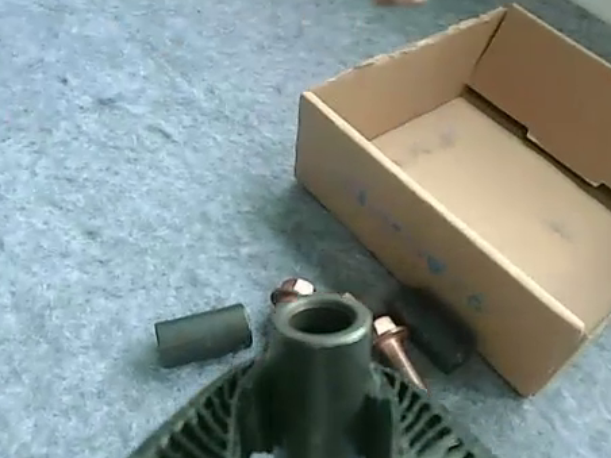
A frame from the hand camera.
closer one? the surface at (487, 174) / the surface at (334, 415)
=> That's the surface at (334, 415).
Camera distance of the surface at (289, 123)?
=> I'd estimate 0.334 metres.
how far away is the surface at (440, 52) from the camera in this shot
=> Looks like 0.319 metres.
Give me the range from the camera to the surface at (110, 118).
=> I'd say 0.322 metres.
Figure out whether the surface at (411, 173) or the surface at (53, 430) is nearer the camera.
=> The surface at (53, 430), it seems.
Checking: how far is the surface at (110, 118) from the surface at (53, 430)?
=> It comes to 0.164 metres.
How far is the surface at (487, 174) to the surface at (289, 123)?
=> The distance is about 0.109 metres.
